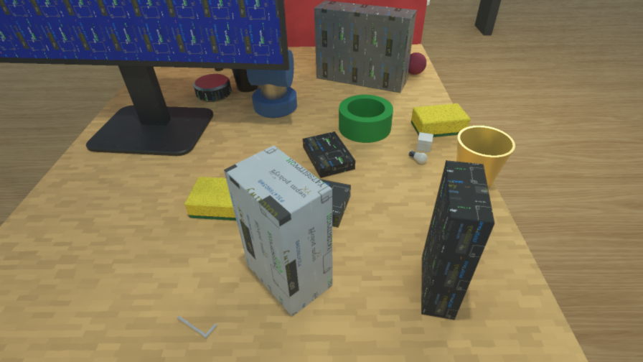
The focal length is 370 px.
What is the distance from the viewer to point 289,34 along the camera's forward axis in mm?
1149

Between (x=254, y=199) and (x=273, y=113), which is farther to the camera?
(x=273, y=113)

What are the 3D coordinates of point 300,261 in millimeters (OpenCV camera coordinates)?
(-23, 89, 410)

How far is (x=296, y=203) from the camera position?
36.4cm

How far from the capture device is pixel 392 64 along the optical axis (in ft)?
2.795

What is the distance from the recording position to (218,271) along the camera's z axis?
516 mm

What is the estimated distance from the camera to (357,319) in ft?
1.503

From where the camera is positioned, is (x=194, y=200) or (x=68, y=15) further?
(x=68, y=15)

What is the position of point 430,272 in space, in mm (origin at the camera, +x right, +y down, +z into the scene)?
(124, 104, 423)

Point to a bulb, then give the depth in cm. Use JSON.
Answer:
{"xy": [418, 156], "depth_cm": 67.5}

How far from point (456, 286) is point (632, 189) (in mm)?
1576

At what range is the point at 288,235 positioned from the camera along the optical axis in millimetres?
370

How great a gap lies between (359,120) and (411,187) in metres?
0.169

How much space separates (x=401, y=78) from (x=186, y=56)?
0.471 m

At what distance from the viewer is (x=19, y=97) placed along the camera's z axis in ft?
7.358

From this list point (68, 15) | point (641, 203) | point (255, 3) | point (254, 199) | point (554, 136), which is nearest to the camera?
point (254, 199)

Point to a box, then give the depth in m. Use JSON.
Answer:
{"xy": [329, 154], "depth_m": 0.676}

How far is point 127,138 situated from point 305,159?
0.367 m

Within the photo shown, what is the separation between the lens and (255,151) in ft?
2.377
